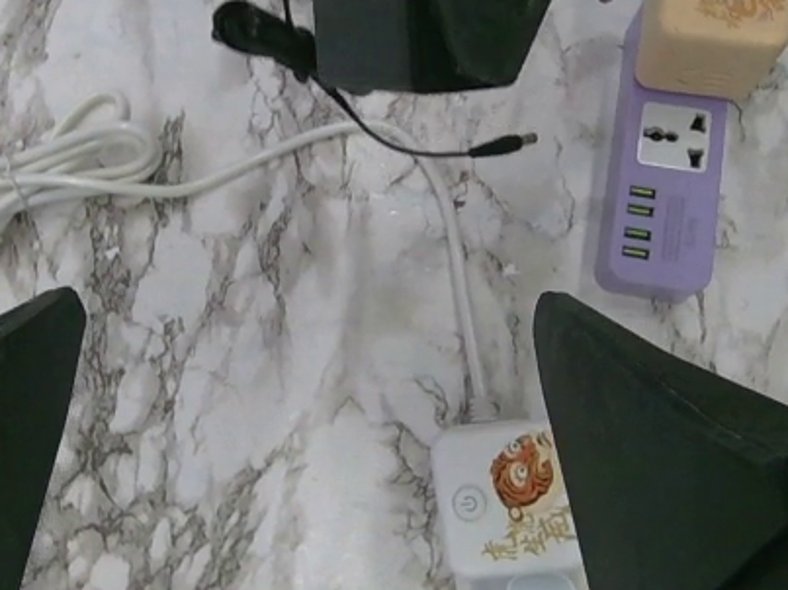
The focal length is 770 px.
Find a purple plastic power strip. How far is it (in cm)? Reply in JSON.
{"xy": [657, 235], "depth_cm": 37.5}
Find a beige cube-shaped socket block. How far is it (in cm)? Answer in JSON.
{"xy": [718, 14], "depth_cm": 33.7}
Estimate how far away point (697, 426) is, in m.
0.084
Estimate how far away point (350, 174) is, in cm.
43.4
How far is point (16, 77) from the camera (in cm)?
47.8
